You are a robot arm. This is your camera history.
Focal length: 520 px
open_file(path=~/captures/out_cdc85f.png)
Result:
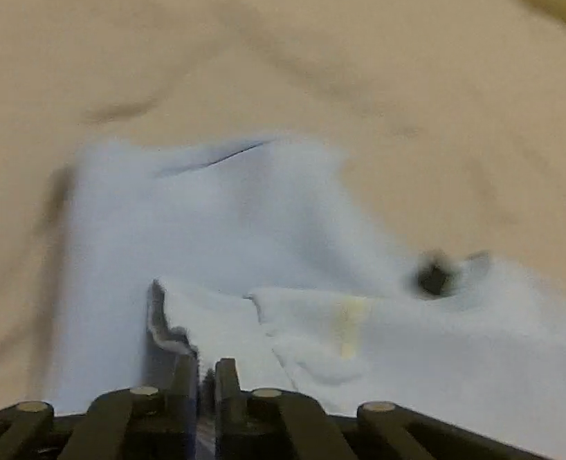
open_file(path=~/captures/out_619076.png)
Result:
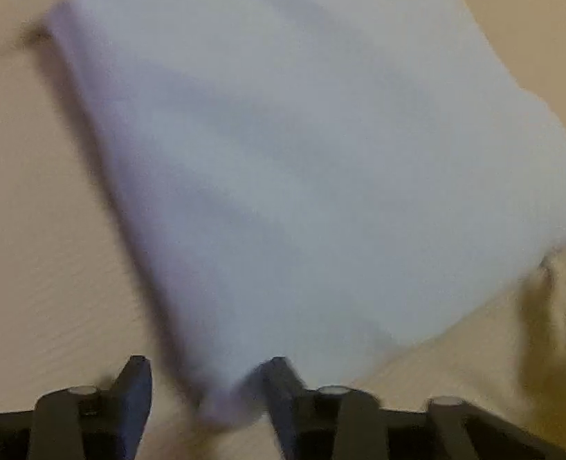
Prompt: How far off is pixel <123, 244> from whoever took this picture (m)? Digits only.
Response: 0.220

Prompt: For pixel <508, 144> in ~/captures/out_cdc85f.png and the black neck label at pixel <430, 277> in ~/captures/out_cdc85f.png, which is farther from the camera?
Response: pixel <508, 144> in ~/captures/out_cdc85f.png

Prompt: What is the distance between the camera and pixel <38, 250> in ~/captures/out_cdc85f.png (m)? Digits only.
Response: 0.225

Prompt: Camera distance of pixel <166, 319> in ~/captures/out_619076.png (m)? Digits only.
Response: 0.208

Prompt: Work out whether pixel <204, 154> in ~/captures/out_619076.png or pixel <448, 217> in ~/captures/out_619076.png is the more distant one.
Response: pixel <448, 217> in ~/captures/out_619076.png

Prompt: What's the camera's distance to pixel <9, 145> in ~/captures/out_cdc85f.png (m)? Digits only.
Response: 0.243

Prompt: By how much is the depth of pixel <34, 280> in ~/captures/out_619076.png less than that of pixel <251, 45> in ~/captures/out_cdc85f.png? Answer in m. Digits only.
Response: 0.183

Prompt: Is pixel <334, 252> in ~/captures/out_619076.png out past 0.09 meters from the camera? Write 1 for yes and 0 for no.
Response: 1

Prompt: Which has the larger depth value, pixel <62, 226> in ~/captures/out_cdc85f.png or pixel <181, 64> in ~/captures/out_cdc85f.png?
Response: pixel <181, 64> in ~/captures/out_cdc85f.png

